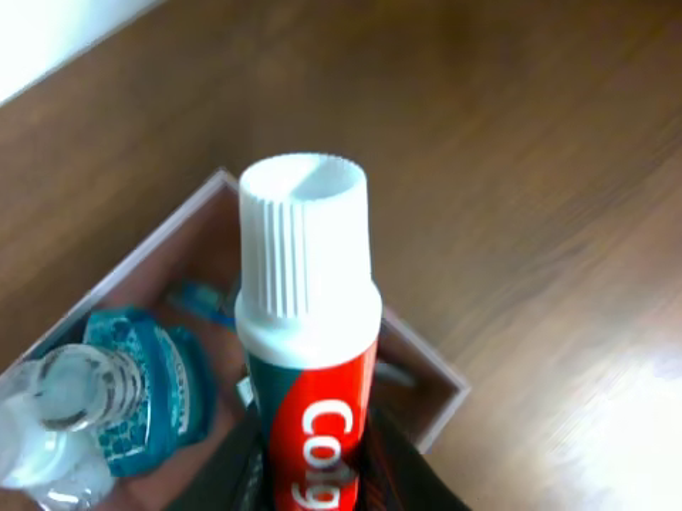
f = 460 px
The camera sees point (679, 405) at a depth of 13.9 in.
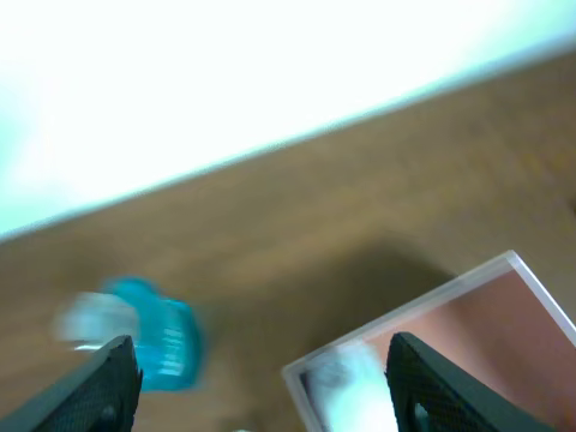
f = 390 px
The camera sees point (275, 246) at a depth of 16.0 in.
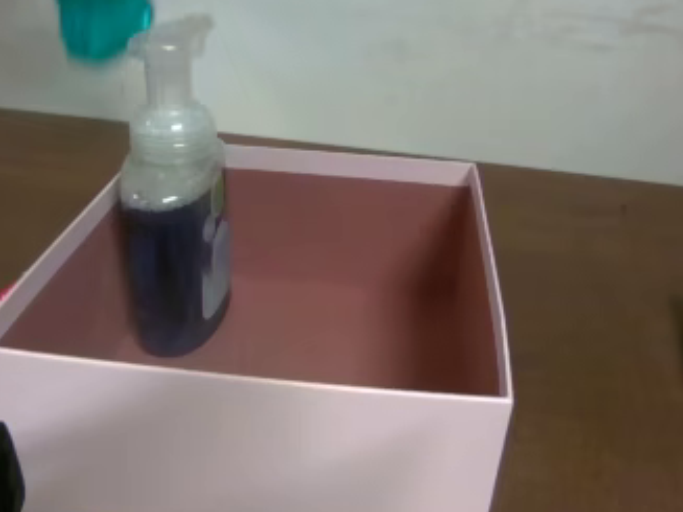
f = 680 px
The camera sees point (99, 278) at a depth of 13.2 in.
